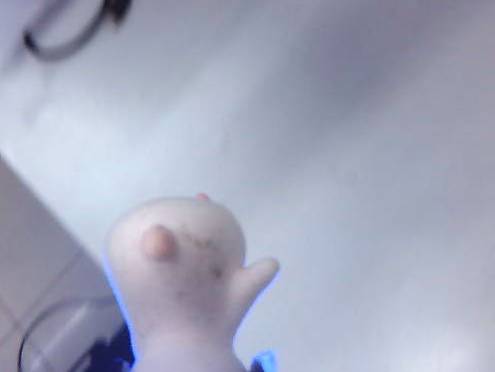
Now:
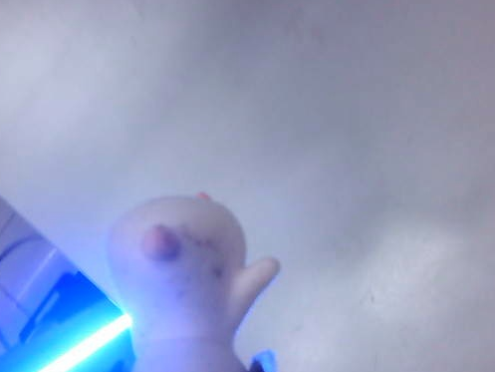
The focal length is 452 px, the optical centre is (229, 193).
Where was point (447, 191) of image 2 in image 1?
[444, 301]
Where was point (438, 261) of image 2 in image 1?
[437, 354]
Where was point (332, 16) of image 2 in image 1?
[361, 169]
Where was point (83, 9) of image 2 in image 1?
[186, 148]
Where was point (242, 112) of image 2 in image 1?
[294, 228]
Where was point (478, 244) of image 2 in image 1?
[467, 344]
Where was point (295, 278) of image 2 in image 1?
[327, 358]
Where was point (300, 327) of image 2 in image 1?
out of view
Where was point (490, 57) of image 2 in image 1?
[473, 208]
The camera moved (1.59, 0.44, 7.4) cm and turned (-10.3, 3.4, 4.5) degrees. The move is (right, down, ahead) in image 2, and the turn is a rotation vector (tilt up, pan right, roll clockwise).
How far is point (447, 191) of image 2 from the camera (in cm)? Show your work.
Match in image 1: (444, 301)
Lens distortion: small
Corrected for the turn = (444, 301) rotated by (10.3, -3.4, -4.5) degrees = (412, 201)
Parallax in x = 412 - 447 = -35 px
Pixels from centre = 412 - 229 = 183 px
Depth = (focal length * move right - pixels from centre * move ahead) / parallax = (452 * 1.59 - 183 * 7.4) / (-35) = (718.68 - 1354.2) / (-35) = -635.52 / (-35) = 18.2 cm
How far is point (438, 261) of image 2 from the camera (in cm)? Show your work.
Match in image 1: (437, 354)
Lens distortion: small
Corrected for the turn = (437, 354) rotated by (10.3, -3.4, -4.5) degrees = (405, 250)
Parallax in x = 405 - 438 = -33 px
Pixels from centre = 405 - 229 = 176 px
Depth = (focal length * move right - pixels from centre * move ahead) / parallax = (452 * 1.59 - 176 * 7.4) / (-33) = (718.68 - 1302.4) / (-33) = -583.72 / (-33) = 17.7 cm
